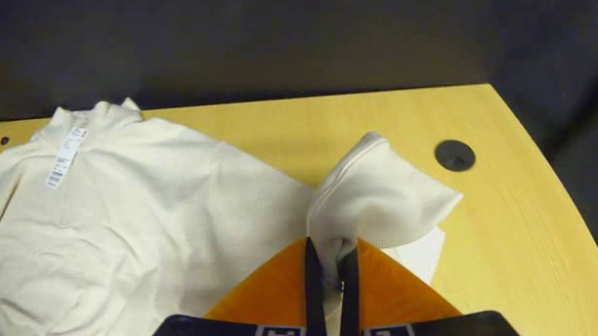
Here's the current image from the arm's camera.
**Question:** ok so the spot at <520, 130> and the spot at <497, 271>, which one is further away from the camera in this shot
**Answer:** Of the spot at <520, 130> and the spot at <497, 271>, the one sitting further away is the spot at <520, 130>.

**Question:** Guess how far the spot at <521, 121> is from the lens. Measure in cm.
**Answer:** The picture puts the spot at <521, 121> at a depth of 48.0 centimeters.

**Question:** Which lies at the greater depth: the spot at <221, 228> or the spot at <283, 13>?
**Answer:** Seen from the camera, of the spot at <221, 228> and the spot at <283, 13> the further one is the spot at <221, 228>.

